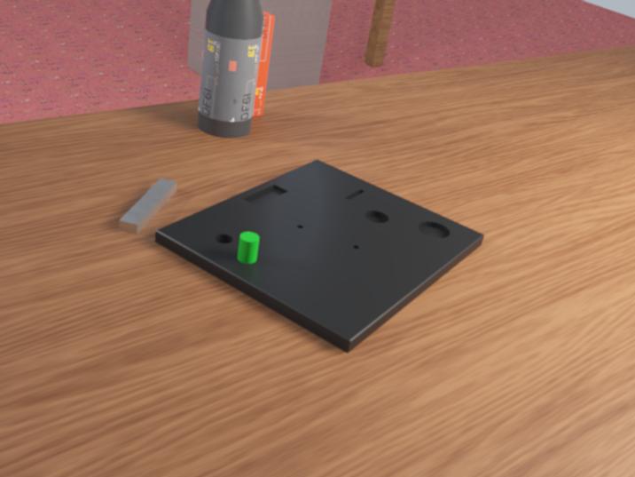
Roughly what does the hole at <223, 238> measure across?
Around 1 centimeter

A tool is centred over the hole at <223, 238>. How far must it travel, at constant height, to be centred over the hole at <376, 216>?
Around 12 centimeters

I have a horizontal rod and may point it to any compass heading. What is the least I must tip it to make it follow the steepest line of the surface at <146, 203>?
Around 0 deg

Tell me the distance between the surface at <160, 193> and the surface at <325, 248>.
Around 12 centimeters

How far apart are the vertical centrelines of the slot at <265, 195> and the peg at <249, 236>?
Around 9 centimeters

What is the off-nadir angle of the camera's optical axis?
Around 60 deg

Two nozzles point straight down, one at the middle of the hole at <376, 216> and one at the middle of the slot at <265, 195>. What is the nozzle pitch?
Around 8 centimeters

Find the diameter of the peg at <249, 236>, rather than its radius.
Around 1 centimeter

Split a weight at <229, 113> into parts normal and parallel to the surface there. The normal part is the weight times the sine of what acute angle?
Around 0 deg

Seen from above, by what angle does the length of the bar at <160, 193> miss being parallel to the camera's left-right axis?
Around 77 deg

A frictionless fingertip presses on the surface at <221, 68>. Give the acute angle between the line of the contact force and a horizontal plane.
Around 0 deg

